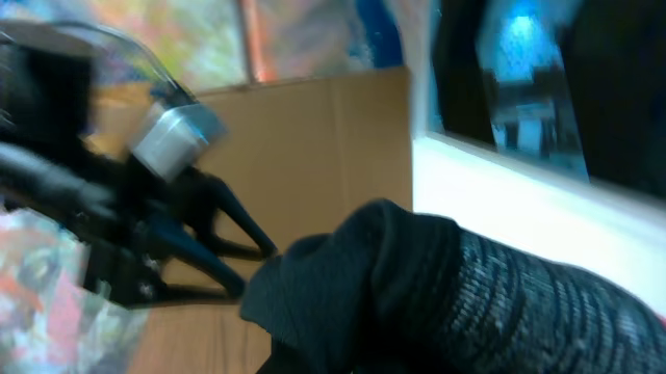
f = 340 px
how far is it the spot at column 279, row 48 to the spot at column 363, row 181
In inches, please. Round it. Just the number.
17
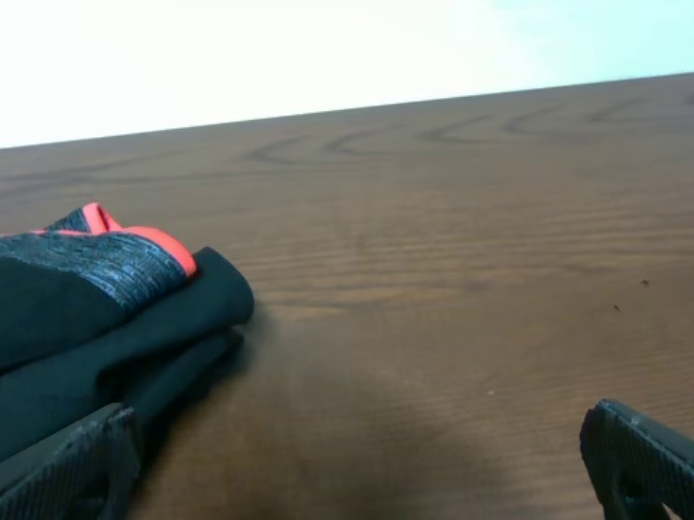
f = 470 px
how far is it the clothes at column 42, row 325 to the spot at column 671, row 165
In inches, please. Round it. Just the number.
21
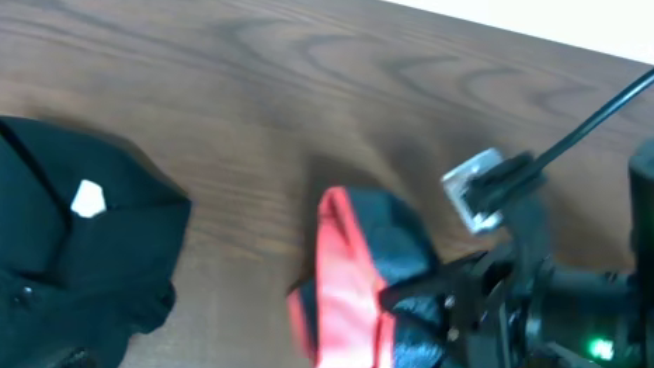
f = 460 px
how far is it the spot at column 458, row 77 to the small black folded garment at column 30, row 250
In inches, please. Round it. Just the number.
19
